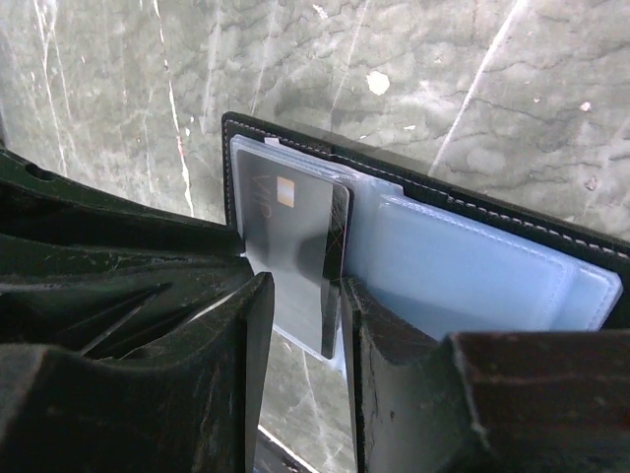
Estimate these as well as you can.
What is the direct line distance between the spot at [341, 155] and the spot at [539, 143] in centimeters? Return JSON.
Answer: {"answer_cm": 6.0}
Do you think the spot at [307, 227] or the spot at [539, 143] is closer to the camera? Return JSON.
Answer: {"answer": "spot at [539, 143]"}
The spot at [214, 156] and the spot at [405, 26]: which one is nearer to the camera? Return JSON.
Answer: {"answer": "spot at [405, 26]"}
